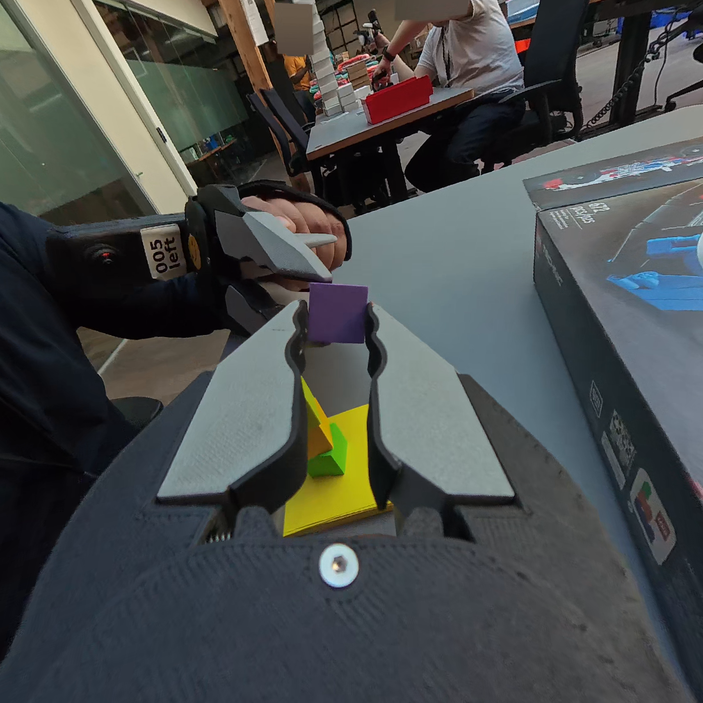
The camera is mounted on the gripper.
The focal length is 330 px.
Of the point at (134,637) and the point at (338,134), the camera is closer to the point at (134,637).
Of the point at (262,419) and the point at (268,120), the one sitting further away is the point at (268,120).
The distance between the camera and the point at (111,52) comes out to 2920 mm.
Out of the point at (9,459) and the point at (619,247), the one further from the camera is the point at (9,459).
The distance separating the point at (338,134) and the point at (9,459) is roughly 1795 mm.
